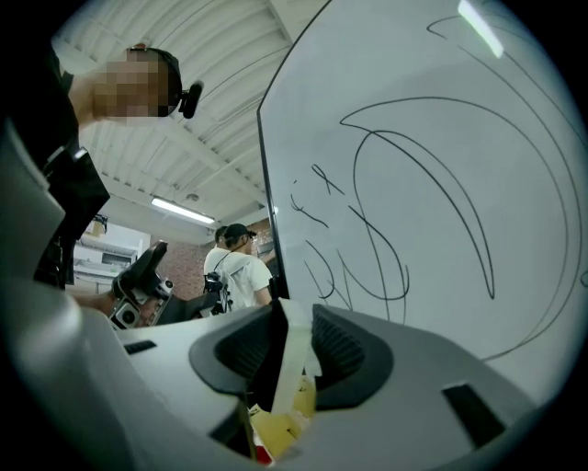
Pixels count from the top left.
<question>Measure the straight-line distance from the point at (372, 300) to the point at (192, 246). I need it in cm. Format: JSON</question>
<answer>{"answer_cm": 472.3}</answer>
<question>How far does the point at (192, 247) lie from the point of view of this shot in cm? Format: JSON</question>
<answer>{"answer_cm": 361.5}</answer>
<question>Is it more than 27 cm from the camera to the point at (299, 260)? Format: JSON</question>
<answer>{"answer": false}</answer>
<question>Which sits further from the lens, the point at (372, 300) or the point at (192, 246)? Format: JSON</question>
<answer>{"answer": "point at (192, 246)"}</answer>
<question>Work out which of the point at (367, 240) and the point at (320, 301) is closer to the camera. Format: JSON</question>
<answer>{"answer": "point at (367, 240)"}</answer>
